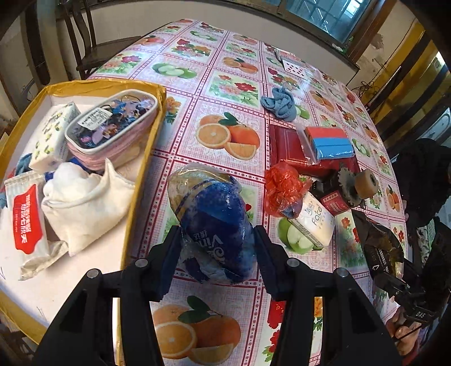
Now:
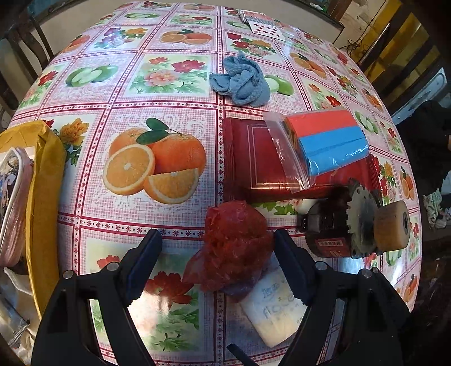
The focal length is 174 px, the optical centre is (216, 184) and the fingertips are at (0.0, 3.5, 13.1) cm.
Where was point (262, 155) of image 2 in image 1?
[292, 146]
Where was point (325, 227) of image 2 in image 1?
[327, 188]
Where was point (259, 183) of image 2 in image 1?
[290, 158]
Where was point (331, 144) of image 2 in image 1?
[330, 144]
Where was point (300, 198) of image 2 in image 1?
[311, 174]
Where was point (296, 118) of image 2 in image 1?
[312, 128]
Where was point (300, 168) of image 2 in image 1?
[312, 154]
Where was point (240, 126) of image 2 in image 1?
[280, 129]
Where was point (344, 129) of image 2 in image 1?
[338, 138]
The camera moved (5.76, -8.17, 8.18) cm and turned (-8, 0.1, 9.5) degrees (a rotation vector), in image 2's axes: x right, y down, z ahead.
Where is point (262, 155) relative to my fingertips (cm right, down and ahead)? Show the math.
Match in image 1: (292, 146)
Lens distortion: too large to triangulate
Estimated depth ≈ 13.3 cm
Right of the camera ≈ 3.7 cm
Down from the camera ≈ -2.3 cm
Offset = (right, down, depth) − fingertips = (3.7, -2.3, 13.3) − (0.0, 3.5, 13.1) = (3.7, -5.8, 0.2) cm
Is that point where the fingertips would close? no
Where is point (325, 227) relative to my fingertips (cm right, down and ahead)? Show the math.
Match in image 1: (327, 188)
Lens distortion: too large to triangulate
Estimated depth ≈ 11.5 cm
Right of the camera ≈ 8.6 cm
Down from the camera ≈ 3.4 cm
Offset = (right, down, depth) − fingertips = (8.6, 3.4, 11.5) − (0.0, 3.5, 13.1) = (8.6, -0.1, -1.6) cm
Is that point where the fingertips would close? no
